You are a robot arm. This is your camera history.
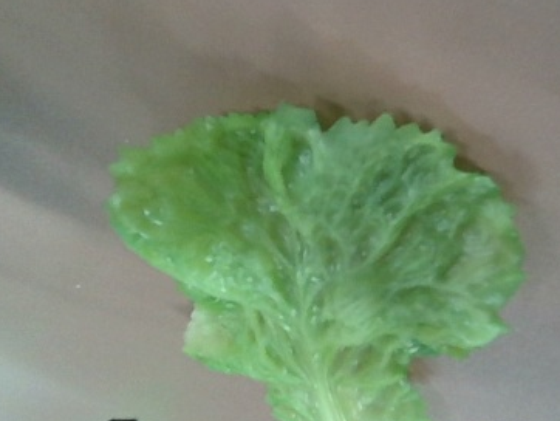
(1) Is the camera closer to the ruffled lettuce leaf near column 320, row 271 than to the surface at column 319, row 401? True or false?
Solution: True
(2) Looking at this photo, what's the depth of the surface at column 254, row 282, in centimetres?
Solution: ~16 centimeters
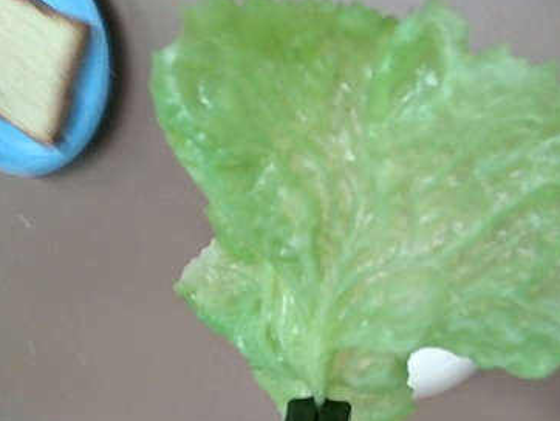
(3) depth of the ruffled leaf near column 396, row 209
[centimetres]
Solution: ~14 centimeters
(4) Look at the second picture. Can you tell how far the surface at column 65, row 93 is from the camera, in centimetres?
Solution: ~52 centimeters
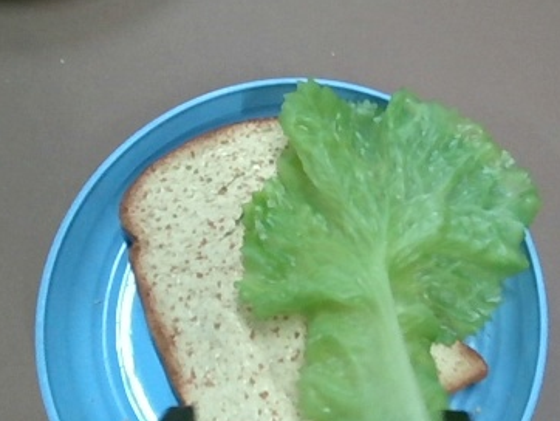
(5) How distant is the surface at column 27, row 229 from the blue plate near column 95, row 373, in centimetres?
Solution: ~8 centimeters
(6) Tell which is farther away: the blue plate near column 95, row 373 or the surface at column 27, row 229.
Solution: The surface at column 27, row 229
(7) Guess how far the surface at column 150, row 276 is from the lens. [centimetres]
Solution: ~24 centimeters
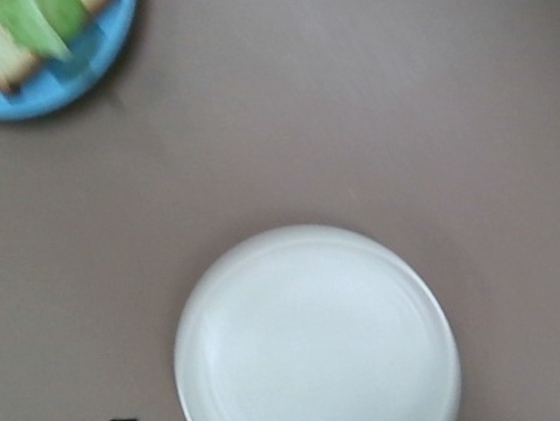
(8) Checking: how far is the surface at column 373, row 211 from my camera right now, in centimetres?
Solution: ~43 centimeters
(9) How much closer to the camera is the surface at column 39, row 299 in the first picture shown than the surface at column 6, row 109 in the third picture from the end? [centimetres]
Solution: 29 centimeters
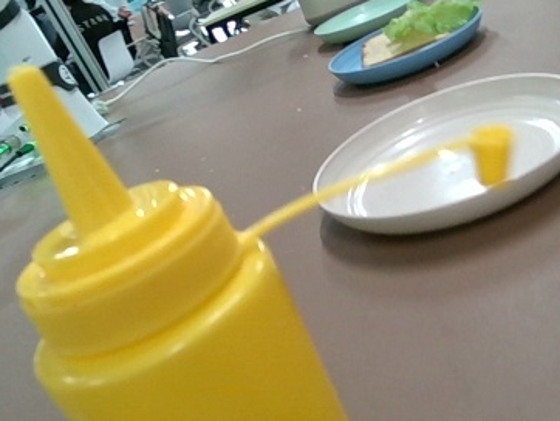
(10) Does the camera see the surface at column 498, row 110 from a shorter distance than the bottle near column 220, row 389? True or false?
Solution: False
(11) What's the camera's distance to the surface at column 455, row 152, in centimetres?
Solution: ~43 centimeters
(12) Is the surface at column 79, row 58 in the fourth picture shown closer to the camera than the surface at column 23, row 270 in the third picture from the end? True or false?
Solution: False
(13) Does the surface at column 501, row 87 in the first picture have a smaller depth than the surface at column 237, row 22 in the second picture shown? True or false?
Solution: True
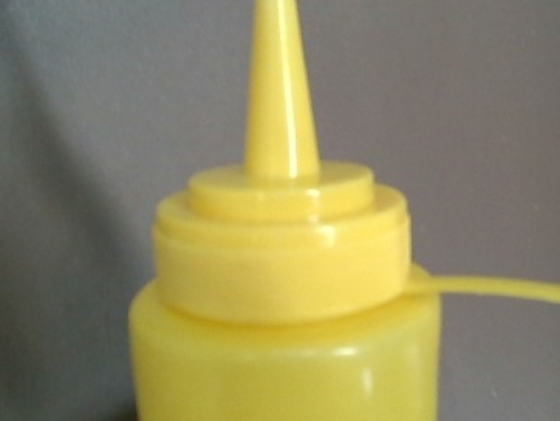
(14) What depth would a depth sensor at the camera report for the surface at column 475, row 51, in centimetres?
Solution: ~26 centimeters
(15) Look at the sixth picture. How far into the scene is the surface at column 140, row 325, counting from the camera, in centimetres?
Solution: ~9 centimeters
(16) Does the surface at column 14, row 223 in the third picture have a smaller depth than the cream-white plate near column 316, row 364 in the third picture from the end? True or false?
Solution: True
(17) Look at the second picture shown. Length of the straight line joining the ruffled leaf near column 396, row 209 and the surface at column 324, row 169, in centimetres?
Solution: ~2 centimeters
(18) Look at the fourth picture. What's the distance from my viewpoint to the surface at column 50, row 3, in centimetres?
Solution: ~44 centimeters
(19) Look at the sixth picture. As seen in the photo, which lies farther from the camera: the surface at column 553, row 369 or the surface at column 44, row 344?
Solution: The surface at column 553, row 369
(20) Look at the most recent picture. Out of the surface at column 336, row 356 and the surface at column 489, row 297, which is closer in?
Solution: The surface at column 336, row 356
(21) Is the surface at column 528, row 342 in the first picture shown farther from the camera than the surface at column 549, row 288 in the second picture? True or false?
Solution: True
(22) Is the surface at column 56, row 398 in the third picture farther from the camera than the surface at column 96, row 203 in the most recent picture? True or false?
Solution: True
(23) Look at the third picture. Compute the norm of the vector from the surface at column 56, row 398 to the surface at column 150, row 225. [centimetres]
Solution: ~7 centimeters
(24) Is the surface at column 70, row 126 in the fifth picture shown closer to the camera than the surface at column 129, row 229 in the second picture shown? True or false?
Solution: True
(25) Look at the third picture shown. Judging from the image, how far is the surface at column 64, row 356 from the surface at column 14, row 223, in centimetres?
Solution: ~7 centimeters
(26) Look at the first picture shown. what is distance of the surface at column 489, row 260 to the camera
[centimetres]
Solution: ~14 centimeters
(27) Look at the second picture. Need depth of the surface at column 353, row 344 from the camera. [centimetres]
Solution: ~14 centimeters
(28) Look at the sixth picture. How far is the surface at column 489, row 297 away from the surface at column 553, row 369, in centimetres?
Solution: ~9 centimeters
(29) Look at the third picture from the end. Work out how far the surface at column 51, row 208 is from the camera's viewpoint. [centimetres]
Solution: ~48 centimeters
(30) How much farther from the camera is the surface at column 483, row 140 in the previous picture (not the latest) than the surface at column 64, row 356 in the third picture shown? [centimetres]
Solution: 16 centimeters
